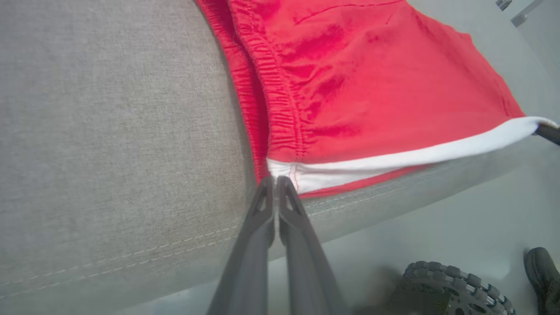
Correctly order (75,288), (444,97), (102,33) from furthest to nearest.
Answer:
(444,97) > (102,33) > (75,288)

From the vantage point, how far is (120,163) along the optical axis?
128 mm

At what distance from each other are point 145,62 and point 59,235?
118 mm

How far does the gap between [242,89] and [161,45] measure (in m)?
0.068

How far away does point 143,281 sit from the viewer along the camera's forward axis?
12.7 centimetres

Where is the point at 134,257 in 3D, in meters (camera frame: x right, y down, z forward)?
(-0.086, 0.053, 0.124)

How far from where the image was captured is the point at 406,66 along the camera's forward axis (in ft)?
0.683

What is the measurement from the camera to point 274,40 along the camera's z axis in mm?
151

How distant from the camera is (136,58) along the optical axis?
14.4 centimetres

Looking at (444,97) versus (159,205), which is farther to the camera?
(444,97)

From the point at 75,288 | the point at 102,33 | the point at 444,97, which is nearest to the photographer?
the point at 75,288

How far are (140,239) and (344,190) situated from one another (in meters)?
0.139

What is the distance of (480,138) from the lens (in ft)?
0.633

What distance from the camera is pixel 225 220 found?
0.146 metres

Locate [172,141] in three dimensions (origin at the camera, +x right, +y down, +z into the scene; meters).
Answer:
(-0.071, -0.017, 0.141)

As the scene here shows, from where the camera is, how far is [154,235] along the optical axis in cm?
12.9

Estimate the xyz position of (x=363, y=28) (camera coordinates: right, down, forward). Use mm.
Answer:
(77, -128, 194)

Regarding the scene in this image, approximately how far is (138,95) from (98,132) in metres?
0.034

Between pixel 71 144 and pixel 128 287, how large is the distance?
9.1cm

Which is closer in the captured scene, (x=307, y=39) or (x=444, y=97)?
(x=307, y=39)

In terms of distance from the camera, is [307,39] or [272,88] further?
[307,39]

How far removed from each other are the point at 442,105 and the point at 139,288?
0.288 meters

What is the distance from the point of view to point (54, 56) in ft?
0.416
